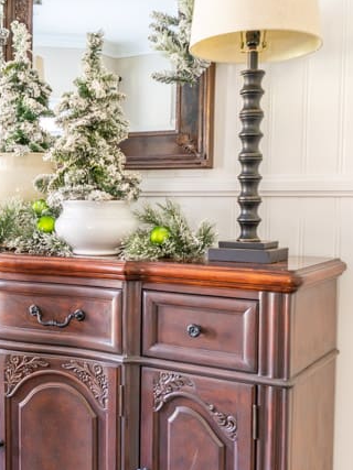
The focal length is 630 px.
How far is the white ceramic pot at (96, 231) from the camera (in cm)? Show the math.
Endpoints: (55, 225), (137, 225)
Real span ≈ 21.9 cm
Apparent span = 137 - 55 = 82 px
Distance from the camera = focal length × real span / apparent span = 630 × 21.9 / 82 = 168.3 cm
